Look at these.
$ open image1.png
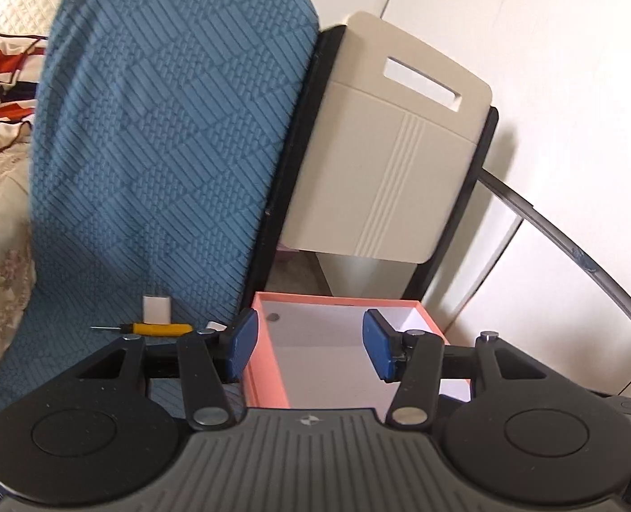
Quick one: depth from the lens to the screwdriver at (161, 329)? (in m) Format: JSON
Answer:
{"estimate_m": 0.49}
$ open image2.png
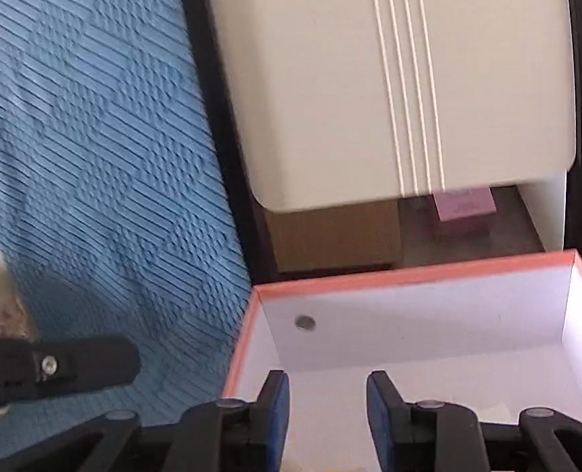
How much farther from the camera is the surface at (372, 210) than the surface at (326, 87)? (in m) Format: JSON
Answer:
{"estimate_m": 0.75}
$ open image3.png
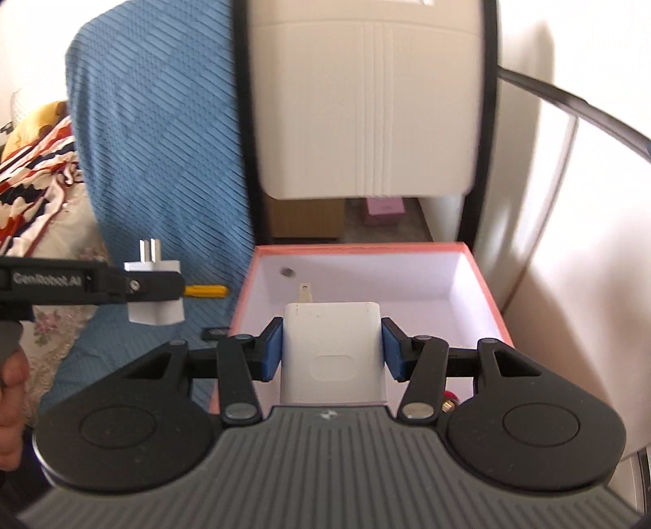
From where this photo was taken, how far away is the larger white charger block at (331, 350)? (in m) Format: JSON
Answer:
{"estimate_m": 0.11}
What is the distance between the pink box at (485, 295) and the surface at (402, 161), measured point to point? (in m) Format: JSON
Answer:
{"estimate_m": 0.19}
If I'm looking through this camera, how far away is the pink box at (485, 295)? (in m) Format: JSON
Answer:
{"estimate_m": 0.34}
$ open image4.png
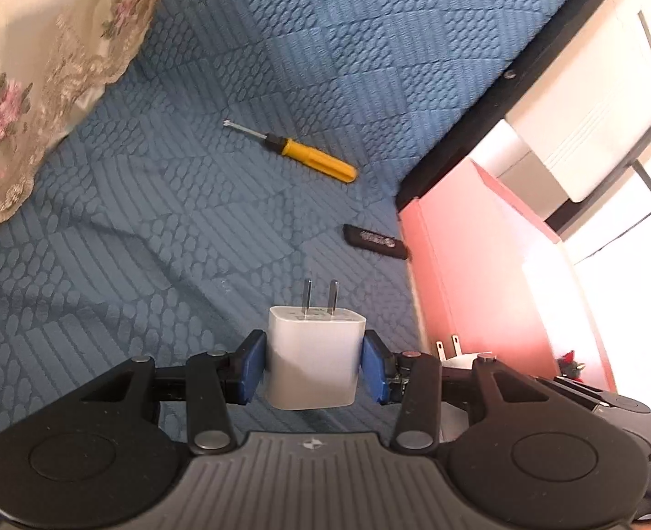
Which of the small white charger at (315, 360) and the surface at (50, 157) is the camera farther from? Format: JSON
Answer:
{"estimate": "surface at (50, 157)"}
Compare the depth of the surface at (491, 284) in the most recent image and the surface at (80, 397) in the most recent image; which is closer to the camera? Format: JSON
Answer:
{"estimate": "surface at (80, 397) in the most recent image"}
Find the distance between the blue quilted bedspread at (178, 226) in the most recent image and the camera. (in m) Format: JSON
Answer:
{"estimate_m": 0.24}
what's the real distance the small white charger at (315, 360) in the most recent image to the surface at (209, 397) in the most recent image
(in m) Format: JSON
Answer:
{"estimate_m": 0.06}
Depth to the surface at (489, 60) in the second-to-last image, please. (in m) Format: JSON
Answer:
{"estimate_m": 0.25}
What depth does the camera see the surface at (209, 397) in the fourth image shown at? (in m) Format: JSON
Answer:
{"estimate_m": 0.08}
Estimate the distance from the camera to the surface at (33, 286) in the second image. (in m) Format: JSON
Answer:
{"estimate_m": 0.54}
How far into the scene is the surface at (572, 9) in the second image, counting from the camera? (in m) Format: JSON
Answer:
{"estimate_m": 0.30}
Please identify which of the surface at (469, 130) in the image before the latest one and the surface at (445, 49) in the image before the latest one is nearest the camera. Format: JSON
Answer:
{"estimate": "surface at (445, 49) in the image before the latest one"}
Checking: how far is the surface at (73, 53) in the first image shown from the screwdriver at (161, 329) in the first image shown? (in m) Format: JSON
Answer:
{"estimate_m": 0.43}
